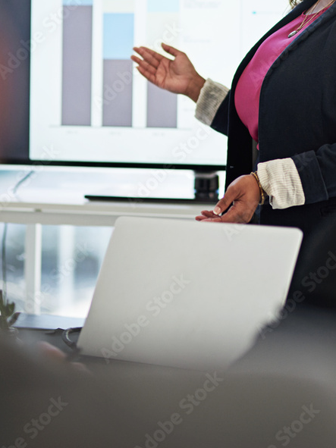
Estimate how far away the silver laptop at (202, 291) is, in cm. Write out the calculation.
Opposite edges: (93, 293), (287, 291)
Real size ≈ 32.9 cm
Apparent size = sqrt((287 - 93)^2 + (293 - 291)^2) = 194 px
Focal length ≈ 1700 px
Depth = focal length * real size / apparent size = 1700 * 32.9 / 194 = 288.3 cm
